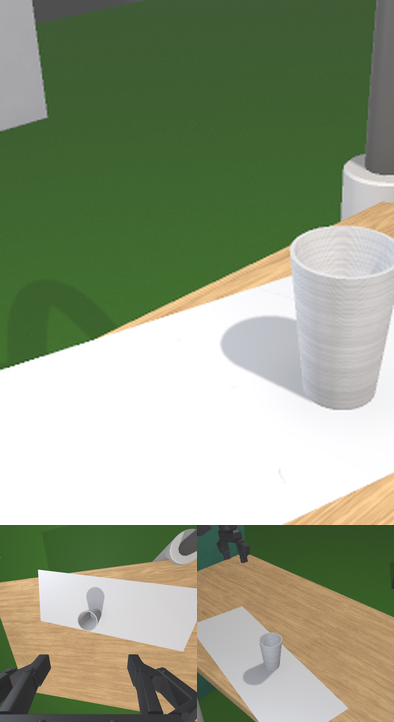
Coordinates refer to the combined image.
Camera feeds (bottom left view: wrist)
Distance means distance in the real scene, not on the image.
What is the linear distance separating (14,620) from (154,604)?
2.269ft

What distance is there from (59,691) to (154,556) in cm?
136.8

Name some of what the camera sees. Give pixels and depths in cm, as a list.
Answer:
- cup (89,619): 45.2 cm

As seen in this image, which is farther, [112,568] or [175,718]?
[112,568]

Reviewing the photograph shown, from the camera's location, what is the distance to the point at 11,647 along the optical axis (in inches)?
26.01

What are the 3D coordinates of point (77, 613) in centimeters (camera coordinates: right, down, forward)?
(-9.5, -4.3, 49.2)

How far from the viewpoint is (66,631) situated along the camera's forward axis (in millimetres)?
534

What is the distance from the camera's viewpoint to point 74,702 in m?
1.95

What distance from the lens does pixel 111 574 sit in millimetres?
412

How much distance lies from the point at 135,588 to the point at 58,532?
1290 millimetres

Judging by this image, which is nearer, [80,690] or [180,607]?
[180,607]

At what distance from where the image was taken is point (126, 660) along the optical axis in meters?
0.50

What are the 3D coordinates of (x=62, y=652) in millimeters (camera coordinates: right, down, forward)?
(-192, 153, 580)

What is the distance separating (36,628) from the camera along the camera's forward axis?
0.57 meters

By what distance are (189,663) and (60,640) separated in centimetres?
57.8

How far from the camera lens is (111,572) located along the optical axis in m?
0.41

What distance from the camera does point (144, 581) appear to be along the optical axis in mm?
392

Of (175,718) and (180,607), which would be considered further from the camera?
(180,607)
